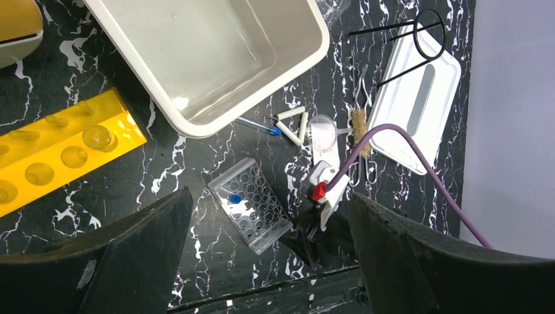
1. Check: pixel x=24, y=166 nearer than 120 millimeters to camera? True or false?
False
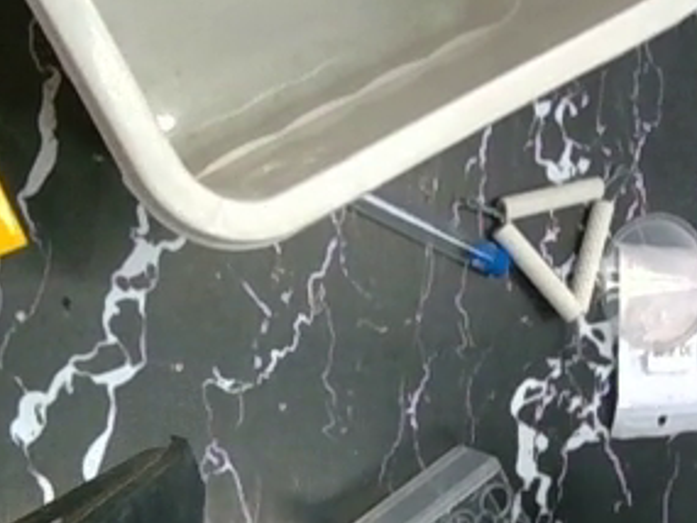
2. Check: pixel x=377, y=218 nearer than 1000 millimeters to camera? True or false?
True
